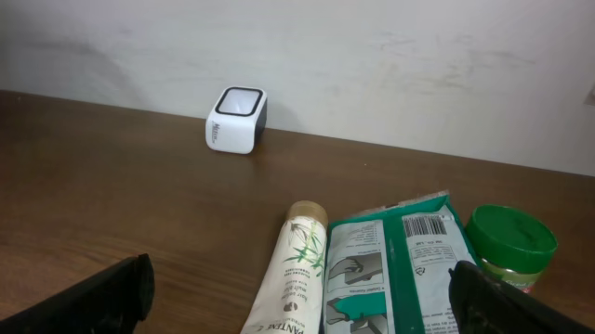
Q1. please estimate depth for the tube located at (285, 311)
Report lengths in cm. A rough figure will do. Reply in plain English.
A1. The camera is 24 cm from the tube located at (285, 311).

Q2. How far off is the jar located at (511, 237) from the hand's fingertips? Report lengths in cm. A rough figure will do. Reply in plain English.
A2. About 25 cm straight-line.

Q3. how do i move the hand so it points straight at the tube located at (285, 311), left/right and up/down
Report lengths in cm. A rough figure will do. Reply in plain English.
A3. Just 1 cm to the left and 13 cm down.

Q4. Relative to the gripper, how far over to the left or right is the package located at (395, 247)? Report lengths in cm. A rough figure will do. Reply in plain English.
A4. Best guess: 10 cm to the right.

Q5. What's the remaining forward stroke to the package located at (395, 247)? Report lengths in cm. A rough figure will do. Reply in plain English.
A5. Still 16 cm.

